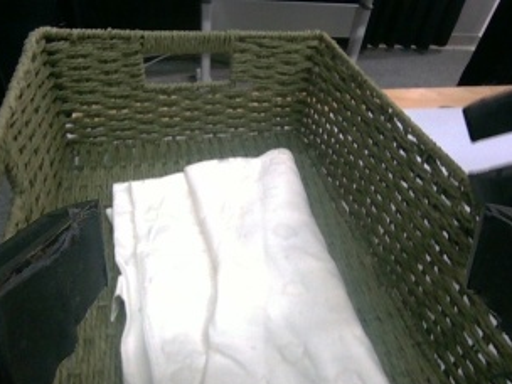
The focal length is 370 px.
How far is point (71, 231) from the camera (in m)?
0.08
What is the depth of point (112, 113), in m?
0.35
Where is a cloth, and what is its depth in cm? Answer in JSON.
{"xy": [250, 285], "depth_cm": 25.2}
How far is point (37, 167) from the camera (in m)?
0.26
